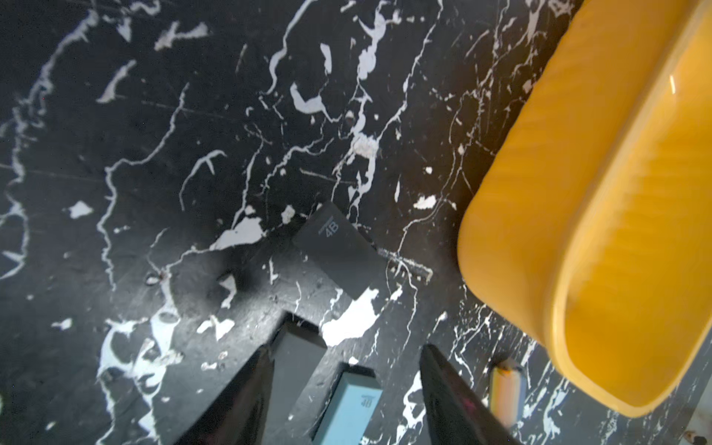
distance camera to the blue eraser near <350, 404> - 138 millimeters
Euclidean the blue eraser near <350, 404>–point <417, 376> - 53 millimeters
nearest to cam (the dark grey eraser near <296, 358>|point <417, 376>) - The dark grey eraser near <296, 358>
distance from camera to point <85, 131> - 88 millimeters
